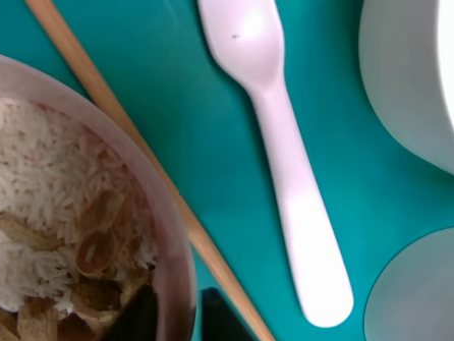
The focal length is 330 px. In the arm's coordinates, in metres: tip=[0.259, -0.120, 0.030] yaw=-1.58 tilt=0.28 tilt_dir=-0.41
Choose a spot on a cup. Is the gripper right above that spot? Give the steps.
Cup: pixel (449, 306)
Where the gripper would land: (166, 249)
Error right in the image ≈ 0.100 m
Error up in the image ≈ -0.013 m
Image right, in the arm's axes = (cos(yaw), sin(yaw)) = (cos(-1.58), sin(-1.58)) = (-0.009, -1.000)
Image up, in the arm's axes = (-sin(yaw), cos(yaw)) = (1.000, -0.009)
Move = error right * image right + error up * image up = 0.100 * (-0.009, -1.000) + (-0.013) * (1.000, -0.009) = (-0.014, -0.100) m
Target = tip + move = (0.259, -0.120) + (-0.014, -0.100) = (0.245, -0.220) m
Length of the move = sqrt((-0.014)^2 + (-0.100)^2) = 0.101 m
Lined up (within 0.02 m)? 0.101 >= 0.02, so no
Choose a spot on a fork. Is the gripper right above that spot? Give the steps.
Fork: pixel (281, 164)
Where the gripper would land: (166, 249)
Error right in the image ≈ 0.043 m
Error up in the image ≈ 0.035 m
Image right, in the arm's axes = (cos(yaw), sin(yaw)) = (cos(-1.58), sin(-1.58)) = (-0.009, -1.000)
Image up, in the arm's axes = (-sin(yaw), cos(yaw)) = (1.000, -0.009)
Move = error right * image right + error up * image up = 0.043 * (-0.009, -1.000) + 0.035 * (1.000, -0.009) = (0.035, -0.043) m
Target = tip + move = (0.259, -0.120) + (0.035, -0.043) = (0.294, -0.163) m
Length of the move = sqrt(0.035^2 + (-0.043)^2) = 0.055 m
Lined up (within 0.02 m)? 0.055 >= 0.02, so no
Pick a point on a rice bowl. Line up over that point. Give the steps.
Rice bowl: pixel (3, 207)
Where the gripper would land: (166, 249)
Error right in the image ≈ -0.051 m
Error up in the image ≈ 0.026 m
Image right, in the arm's axes = (cos(yaw), sin(yaw)) = (cos(-1.58), sin(-1.58)) = (-0.009, -1.000)
Image up, in the arm's axes = (-sin(yaw), cos(yaw)) = (1.000, -0.009)
Move = error right * image right + error up * image up = -0.051 * (-0.009, -1.000) + 0.026 * (1.000, -0.009) = (0.026, 0.051) m
Target = tip + move = (0.259, -0.120) + (0.026, 0.051) = (0.285, -0.069) m
Length of the move = sqrt(0.026^2 + 0.051^2) = 0.057 m
Already lined up (within 0.02 m)? 0.057 >= 0.02, so no
